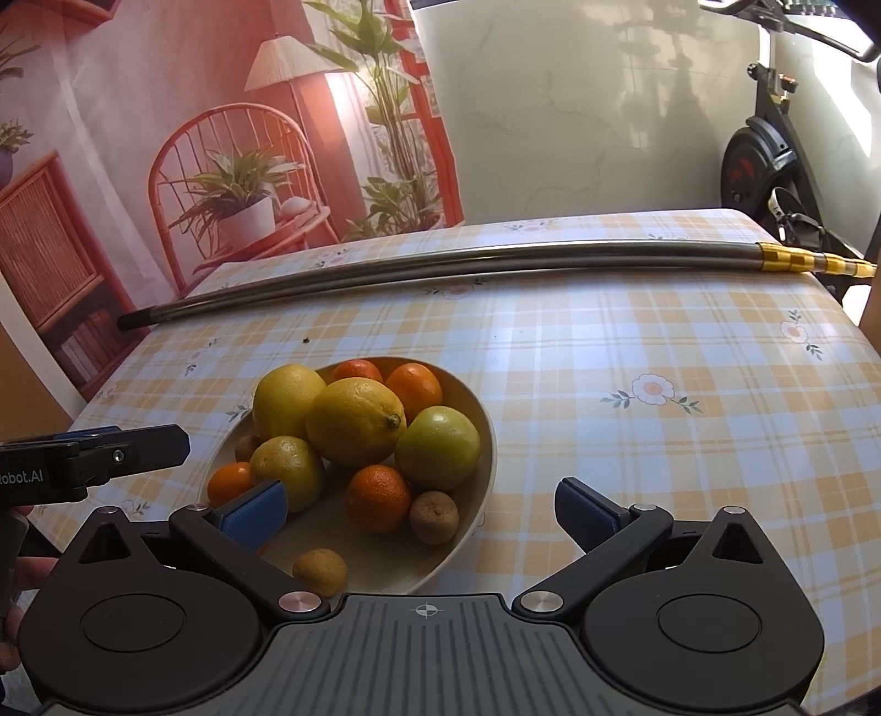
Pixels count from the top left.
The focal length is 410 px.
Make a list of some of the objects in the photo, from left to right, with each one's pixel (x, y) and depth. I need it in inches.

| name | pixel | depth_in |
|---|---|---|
| orange tangerine | [230, 481] | 9.2 |
| brown kiwi | [244, 449] | 10.3 |
| yellow lemon | [282, 399] | 10.1 |
| orange tangerine | [353, 368] | 11.0 |
| yellow lemon | [354, 422] | 8.8 |
| orange tangerine | [378, 499] | 8.1 |
| beige bowl | [396, 563] | 8.0 |
| orange tangerine | [415, 385] | 10.2 |
| brown kiwi | [434, 515] | 7.9 |
| long metal pole | [638, 254] | 13.7 |

